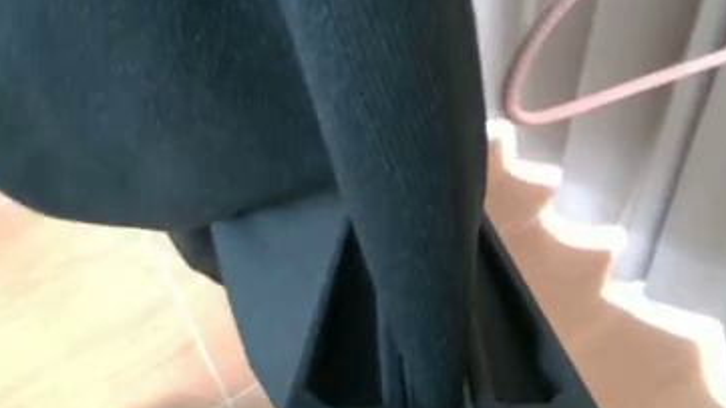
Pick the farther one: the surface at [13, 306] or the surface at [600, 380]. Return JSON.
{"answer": "surface at [13, 306]"}
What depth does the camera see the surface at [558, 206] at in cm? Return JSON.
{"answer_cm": 131.5}
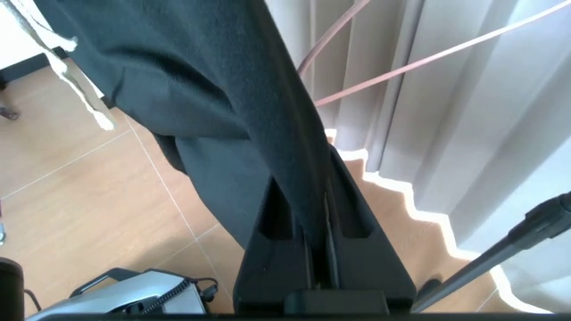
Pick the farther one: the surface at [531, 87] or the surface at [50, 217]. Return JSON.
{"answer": "surface at [50, 217]"}
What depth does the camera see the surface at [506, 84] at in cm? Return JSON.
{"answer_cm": 62.9}
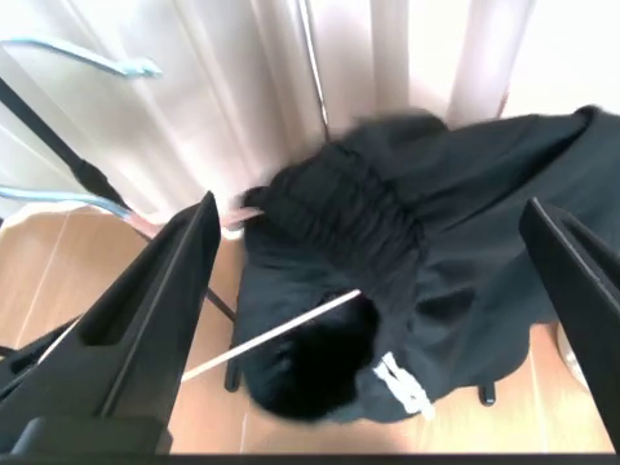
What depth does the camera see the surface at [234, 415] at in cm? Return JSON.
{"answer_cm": 117.1}
